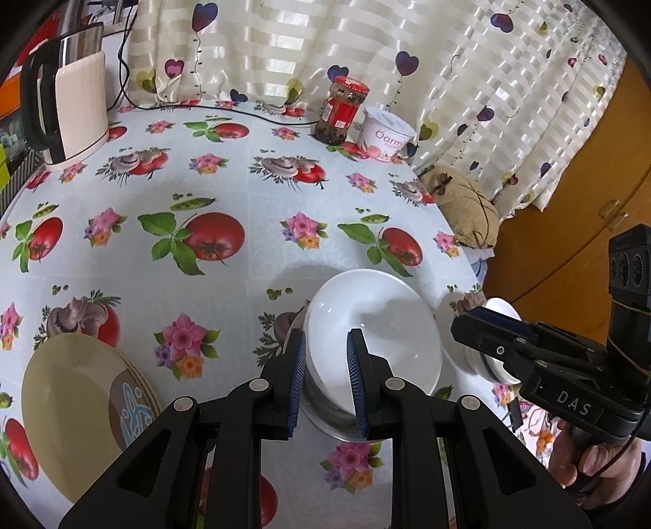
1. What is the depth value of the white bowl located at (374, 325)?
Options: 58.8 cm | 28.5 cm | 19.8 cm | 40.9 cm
19.8 cm
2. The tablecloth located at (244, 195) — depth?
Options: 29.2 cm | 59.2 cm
29.2 cm
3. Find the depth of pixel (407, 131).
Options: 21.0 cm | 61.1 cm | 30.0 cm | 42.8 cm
42.8 cm
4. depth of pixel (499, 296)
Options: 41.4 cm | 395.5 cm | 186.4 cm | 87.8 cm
87.8 cm
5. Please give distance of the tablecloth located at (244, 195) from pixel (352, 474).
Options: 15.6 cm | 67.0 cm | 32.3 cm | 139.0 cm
32.3 cm
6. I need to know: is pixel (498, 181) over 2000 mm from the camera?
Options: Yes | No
No
